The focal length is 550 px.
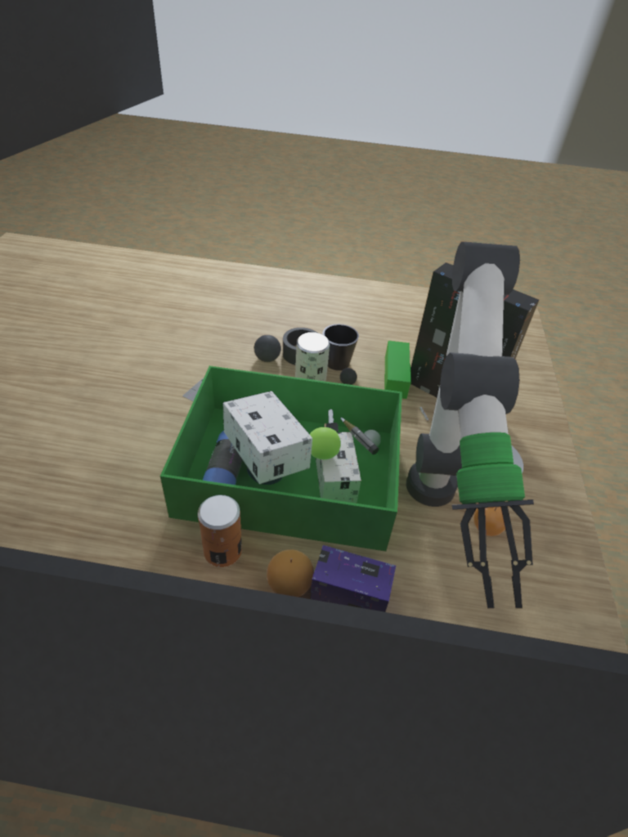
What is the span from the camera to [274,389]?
3.758 ft

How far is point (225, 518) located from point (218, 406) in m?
0.39

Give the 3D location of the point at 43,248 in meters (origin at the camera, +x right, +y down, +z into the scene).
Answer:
(-0.823, -0.517, 1.664)

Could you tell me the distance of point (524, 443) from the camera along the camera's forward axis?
1193 millimetres

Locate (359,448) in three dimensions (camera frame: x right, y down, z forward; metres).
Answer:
(0.095, 0.063, 1.149)

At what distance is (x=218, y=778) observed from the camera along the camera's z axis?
1.00 meters

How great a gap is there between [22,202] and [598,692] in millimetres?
4182

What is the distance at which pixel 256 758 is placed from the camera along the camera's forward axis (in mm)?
864

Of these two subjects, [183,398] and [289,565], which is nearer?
[289,565]

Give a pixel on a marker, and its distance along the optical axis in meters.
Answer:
[361, 437], 1.047 meters

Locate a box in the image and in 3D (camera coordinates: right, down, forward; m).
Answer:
(352,579), at (0.059, 0.251, 0.850)

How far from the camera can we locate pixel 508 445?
26.26 inches

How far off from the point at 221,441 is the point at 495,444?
56.8 centimetres

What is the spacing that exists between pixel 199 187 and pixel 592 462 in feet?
10.56

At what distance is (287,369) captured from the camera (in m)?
1.33

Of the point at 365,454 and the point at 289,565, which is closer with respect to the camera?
the point at 289,565

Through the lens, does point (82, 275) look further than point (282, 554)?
Yes

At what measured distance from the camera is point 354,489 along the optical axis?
1.01 m

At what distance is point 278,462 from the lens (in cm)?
93.9
